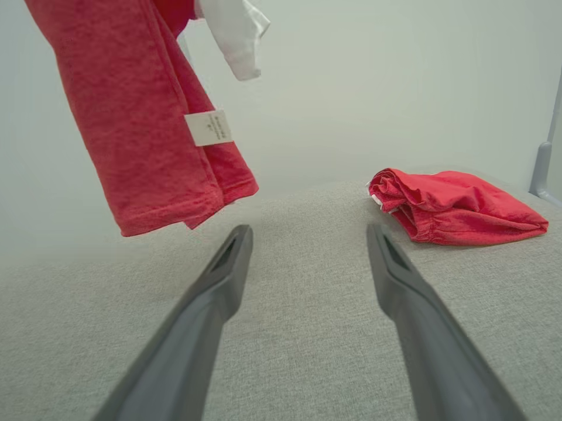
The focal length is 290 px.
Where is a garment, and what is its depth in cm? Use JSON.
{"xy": [453, 211], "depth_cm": 29.5}
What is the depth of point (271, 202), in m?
0.48
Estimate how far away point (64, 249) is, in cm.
45.7
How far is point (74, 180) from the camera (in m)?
0.77
